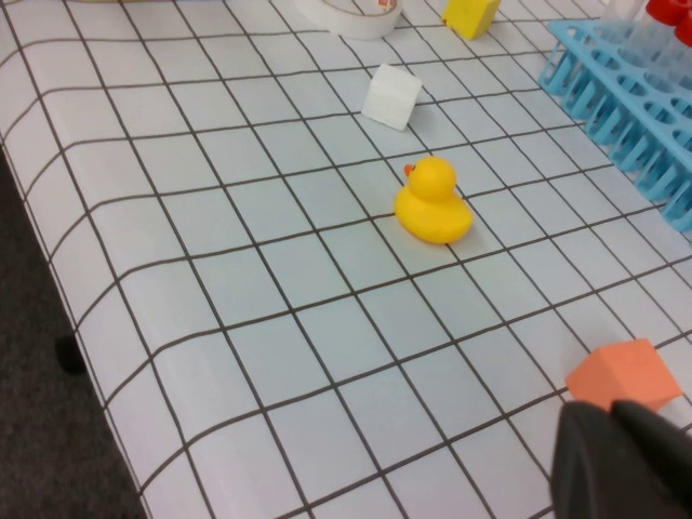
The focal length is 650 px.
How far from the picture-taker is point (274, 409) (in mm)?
312

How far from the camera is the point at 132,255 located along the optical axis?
1.135ft

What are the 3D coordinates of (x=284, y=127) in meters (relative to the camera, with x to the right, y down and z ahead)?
(-0.036, -0.095, 0.445)

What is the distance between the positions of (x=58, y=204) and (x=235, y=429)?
0.557ft

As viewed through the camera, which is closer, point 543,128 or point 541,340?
point 541,340

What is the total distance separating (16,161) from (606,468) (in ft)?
1.310

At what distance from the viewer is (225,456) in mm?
292

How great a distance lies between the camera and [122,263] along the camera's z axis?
342mm

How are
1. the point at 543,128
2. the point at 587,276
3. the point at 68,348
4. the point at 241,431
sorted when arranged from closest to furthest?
the point at 241,431, the point at 587,276, the point at 543,128, the point at 68,348

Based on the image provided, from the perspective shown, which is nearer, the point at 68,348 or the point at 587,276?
the point at 587,276

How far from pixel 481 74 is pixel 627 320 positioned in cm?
25.5

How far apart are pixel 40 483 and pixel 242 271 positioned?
88.9 cm

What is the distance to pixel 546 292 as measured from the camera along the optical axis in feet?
1.353

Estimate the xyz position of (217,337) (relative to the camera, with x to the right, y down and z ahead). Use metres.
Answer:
(-0.060, 0.036, 0.328)

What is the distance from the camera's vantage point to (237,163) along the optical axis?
410 millimetres

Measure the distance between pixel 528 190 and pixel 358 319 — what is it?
191mm

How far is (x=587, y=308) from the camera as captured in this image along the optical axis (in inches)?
16.26

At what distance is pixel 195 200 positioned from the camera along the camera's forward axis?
38.1 centimetres

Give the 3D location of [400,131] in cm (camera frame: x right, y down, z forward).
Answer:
(4.6, -9.9, 47.8)

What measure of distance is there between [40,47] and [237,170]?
15.5 cm

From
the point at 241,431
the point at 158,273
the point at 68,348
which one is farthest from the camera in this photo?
the point at 68,348

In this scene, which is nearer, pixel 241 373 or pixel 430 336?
pixel 241 373

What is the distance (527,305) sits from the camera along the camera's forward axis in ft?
1.316
